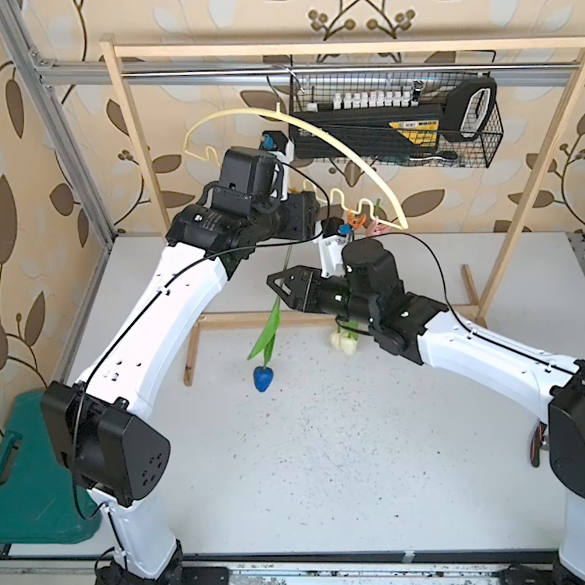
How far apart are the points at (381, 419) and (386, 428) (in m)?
0.020
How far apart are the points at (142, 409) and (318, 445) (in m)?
0.496
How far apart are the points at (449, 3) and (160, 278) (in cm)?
68.1
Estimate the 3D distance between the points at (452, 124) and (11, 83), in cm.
78.9
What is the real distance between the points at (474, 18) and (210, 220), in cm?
63.1
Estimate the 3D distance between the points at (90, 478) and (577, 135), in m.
1.060
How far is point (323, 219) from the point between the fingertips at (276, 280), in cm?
12.9
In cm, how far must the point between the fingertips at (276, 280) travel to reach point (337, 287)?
13.3
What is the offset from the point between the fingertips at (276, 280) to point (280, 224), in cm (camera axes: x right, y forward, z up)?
1.8, -14.4, 7.3
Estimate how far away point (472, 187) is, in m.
1.155
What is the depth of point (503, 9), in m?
0.864
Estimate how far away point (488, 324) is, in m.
1.050
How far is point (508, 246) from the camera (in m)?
0.890
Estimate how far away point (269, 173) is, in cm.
60.7
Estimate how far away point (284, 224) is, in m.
0.693
